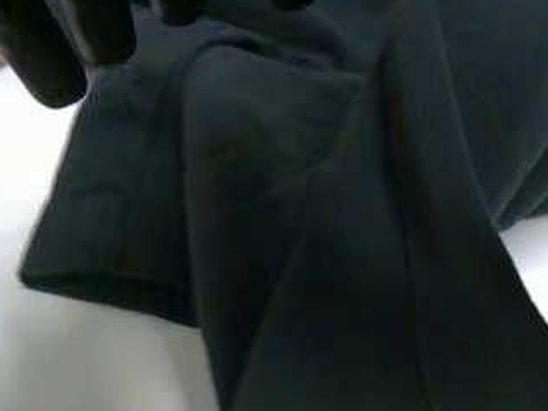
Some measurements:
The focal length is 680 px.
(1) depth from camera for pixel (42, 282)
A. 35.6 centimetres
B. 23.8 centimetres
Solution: B
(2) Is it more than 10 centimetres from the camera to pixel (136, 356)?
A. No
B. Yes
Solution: B
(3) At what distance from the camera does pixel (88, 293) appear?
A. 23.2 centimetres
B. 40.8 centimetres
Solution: A
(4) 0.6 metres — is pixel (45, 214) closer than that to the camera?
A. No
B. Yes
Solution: B
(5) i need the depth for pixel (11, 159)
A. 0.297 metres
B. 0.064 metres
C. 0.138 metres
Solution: A
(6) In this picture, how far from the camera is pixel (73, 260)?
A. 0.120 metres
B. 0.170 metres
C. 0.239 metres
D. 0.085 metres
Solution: C
